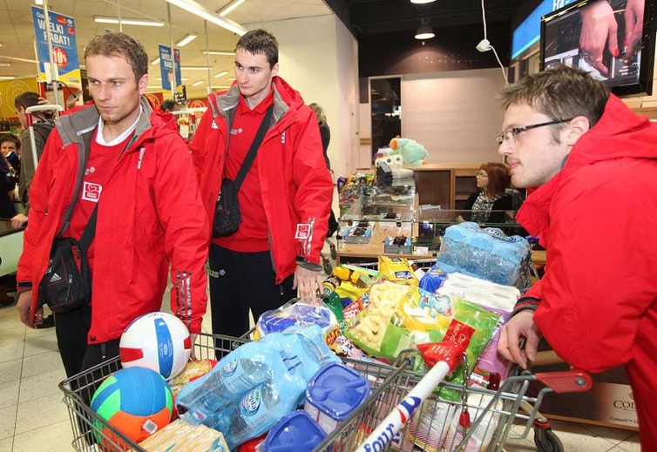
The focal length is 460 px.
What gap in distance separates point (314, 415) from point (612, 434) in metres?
2.30

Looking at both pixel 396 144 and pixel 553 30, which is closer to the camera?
pixel 553 30

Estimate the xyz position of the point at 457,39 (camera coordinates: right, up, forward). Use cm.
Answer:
(319, 462, 1133)

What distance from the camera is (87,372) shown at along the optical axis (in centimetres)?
121

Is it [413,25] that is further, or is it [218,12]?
[413,25]

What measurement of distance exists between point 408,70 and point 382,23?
1.50 meters

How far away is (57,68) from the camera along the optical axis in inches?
212

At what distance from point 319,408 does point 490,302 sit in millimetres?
976

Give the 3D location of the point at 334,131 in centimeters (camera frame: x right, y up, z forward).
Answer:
(12, 206, 993)

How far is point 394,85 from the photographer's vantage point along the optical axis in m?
12.2

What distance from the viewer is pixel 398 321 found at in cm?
150

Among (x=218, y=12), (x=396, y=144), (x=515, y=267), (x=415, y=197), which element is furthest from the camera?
(x=218, y=12)

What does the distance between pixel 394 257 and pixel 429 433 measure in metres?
1.74

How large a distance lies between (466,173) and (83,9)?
24.4ft

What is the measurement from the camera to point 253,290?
2363mm

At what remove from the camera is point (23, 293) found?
73.6 inches

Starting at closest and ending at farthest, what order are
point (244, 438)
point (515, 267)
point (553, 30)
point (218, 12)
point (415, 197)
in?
point (244, 438)
point (515, 267)
point (553, 30)
point (415, 197)
point (218, 12)

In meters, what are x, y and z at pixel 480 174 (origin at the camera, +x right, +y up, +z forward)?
(1.47, 0.50, 4.43)

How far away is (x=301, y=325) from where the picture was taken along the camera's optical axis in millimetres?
1478

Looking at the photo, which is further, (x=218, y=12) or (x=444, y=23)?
(x=444, y=23)

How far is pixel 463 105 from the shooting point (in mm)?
11789

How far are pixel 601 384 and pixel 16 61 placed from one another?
51.4 feet

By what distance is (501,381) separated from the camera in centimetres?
148
